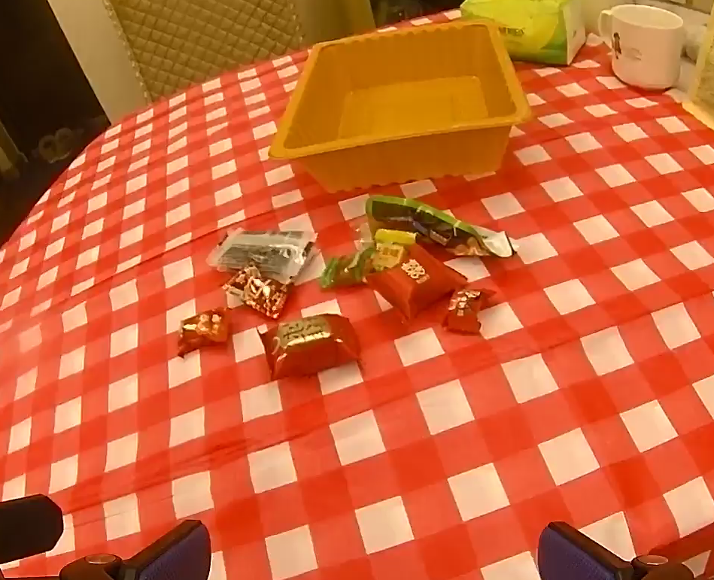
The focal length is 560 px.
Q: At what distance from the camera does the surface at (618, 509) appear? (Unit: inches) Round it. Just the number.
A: 10
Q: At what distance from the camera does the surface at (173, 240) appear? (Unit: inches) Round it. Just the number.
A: 21
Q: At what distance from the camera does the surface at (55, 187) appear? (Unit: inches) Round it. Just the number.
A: 29
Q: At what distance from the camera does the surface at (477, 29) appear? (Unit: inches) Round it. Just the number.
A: 24
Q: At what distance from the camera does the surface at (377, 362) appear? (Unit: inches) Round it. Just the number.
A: 15
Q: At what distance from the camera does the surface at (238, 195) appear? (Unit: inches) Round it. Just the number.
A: 22
